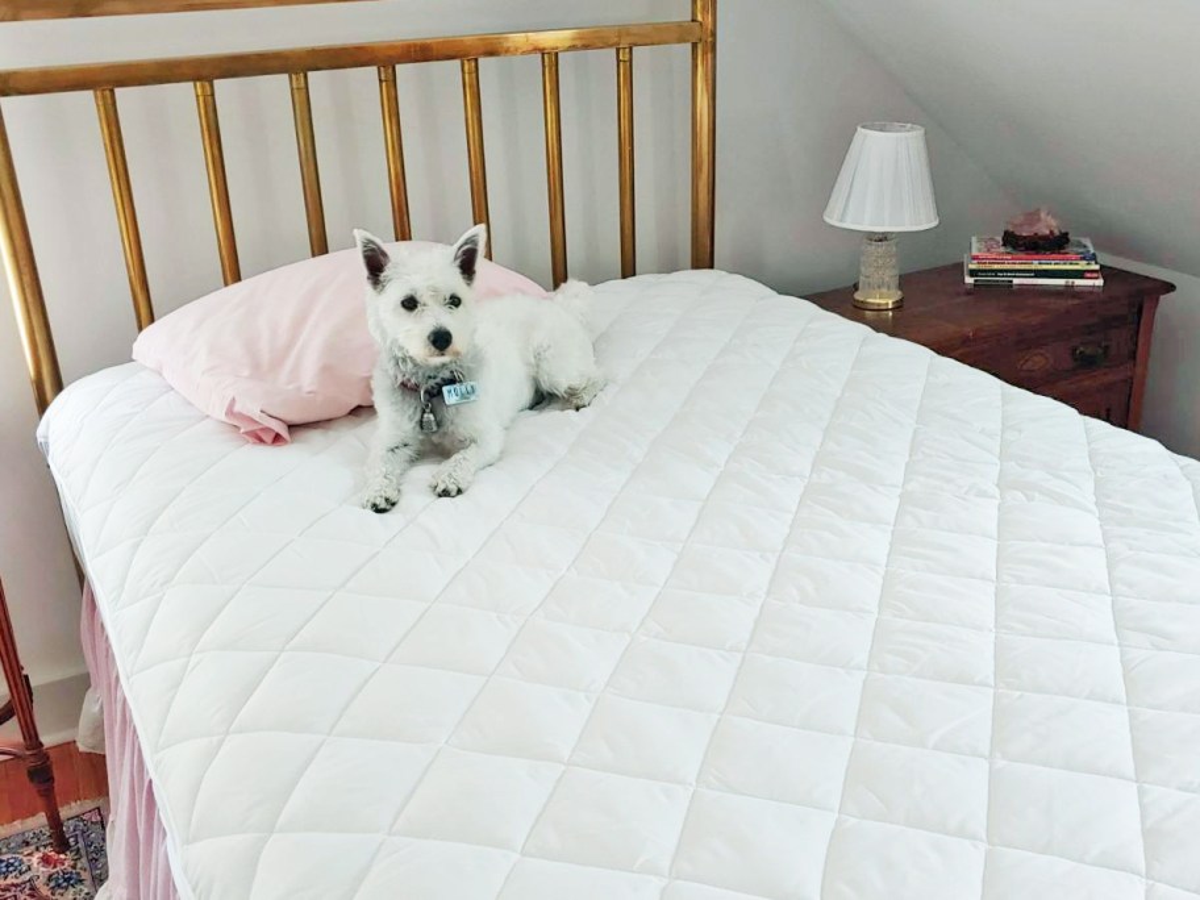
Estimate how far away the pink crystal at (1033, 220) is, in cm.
278.9
